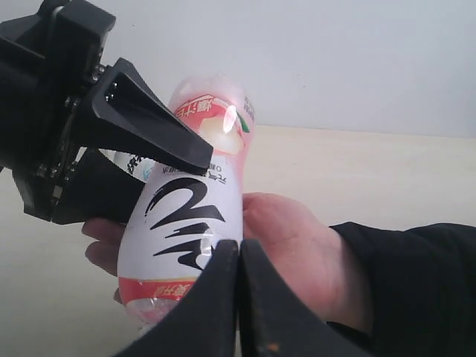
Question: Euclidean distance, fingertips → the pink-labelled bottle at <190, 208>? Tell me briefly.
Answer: The separation between the fingertips and the pink-labelled bottle at <190, 208> measures 4.8 centimeters.

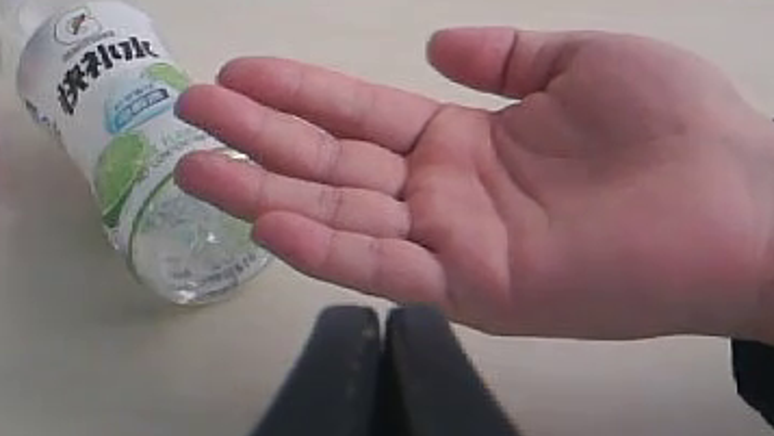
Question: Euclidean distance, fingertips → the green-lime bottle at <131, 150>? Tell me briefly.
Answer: The separation between the fingertips and the green-lime bottle at <131, 150> measures 28.3 centimeters.

